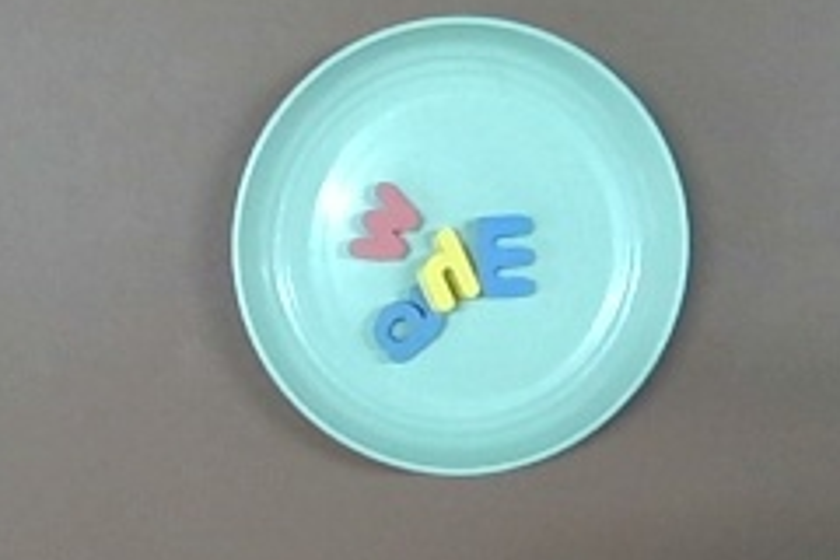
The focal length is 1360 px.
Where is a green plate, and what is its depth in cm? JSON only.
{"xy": [463, 152], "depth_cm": 60.8}
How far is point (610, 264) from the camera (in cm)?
61.0
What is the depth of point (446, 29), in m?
0.585
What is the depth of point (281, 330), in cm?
61.0
